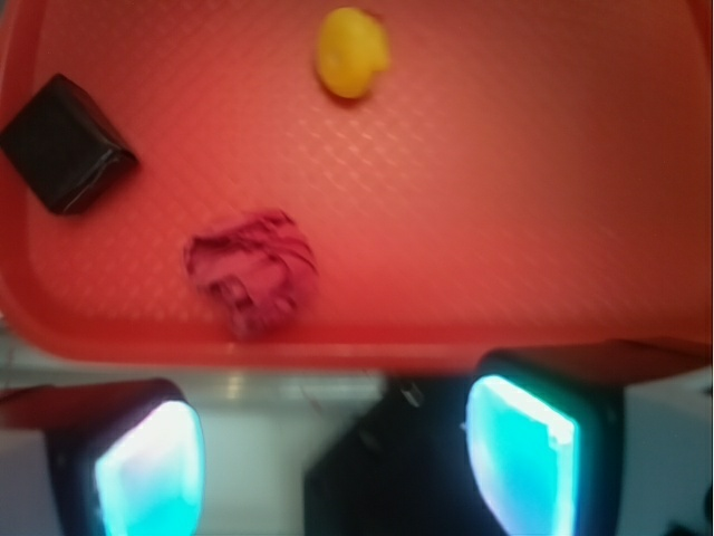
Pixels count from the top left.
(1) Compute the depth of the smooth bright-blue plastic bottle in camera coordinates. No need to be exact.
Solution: I don't see the smooth bright-blue plastic bottle anywhere in the frame.
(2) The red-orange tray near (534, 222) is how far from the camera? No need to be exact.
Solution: About 176 millimetres.
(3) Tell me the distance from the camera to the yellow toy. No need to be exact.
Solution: About 148 millimetres.
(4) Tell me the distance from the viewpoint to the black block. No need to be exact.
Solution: About 150 millimetres.
